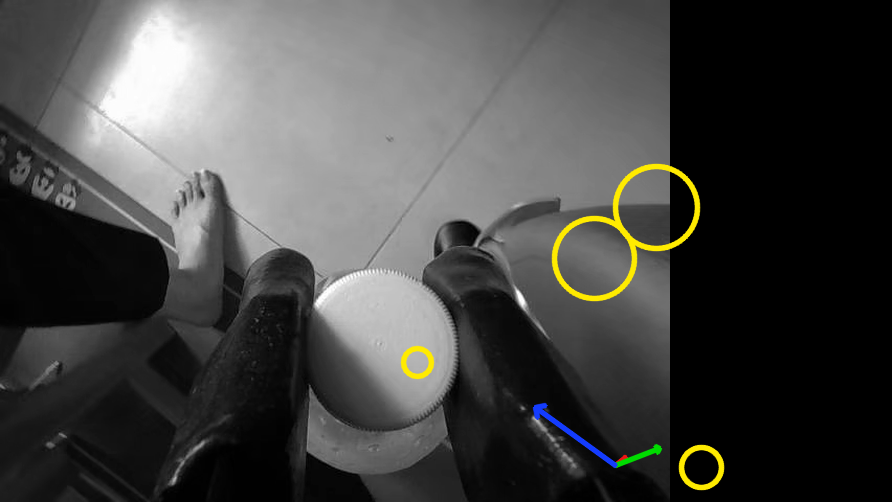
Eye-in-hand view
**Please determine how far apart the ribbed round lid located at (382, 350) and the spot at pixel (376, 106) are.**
about 56.7 centimeters

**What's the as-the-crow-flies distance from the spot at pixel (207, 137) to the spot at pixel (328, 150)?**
about 19.3 centimeters

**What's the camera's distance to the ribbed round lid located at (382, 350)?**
about 7.2 centimeters

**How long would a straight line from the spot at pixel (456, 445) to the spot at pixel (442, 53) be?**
about 58.2 centimeters

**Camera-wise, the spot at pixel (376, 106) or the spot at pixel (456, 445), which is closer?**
the spot at pixel (456, 445)

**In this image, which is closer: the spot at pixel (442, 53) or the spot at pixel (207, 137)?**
the spot at pixel (442, 53)

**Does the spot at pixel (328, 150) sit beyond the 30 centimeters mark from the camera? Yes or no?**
yes

